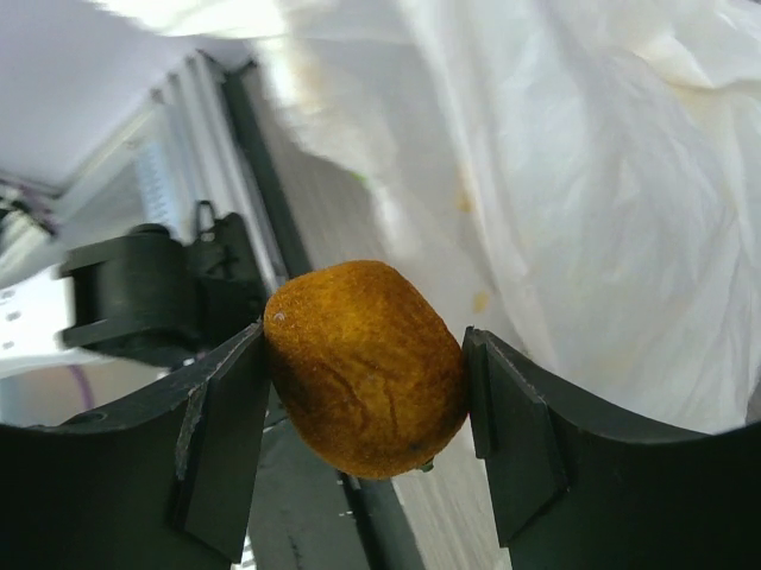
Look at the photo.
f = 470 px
| small orange fruit position in the image | 359,362 |
